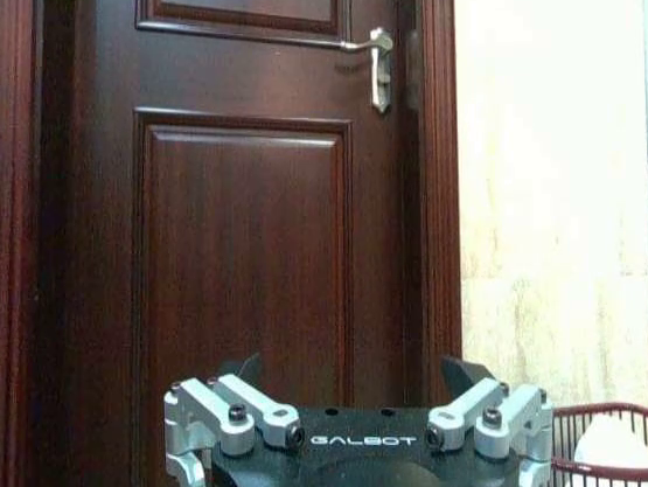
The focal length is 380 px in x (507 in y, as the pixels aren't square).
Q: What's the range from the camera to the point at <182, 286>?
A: approximately 79.8 cm
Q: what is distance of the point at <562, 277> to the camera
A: approximately 83.2 cm
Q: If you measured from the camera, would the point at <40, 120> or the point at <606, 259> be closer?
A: the point at <40, 120>
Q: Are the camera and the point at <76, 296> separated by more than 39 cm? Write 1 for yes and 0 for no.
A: 1
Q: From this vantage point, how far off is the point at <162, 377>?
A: approximately 78.2 cm
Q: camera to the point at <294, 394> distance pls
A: approximately 83.3 cm
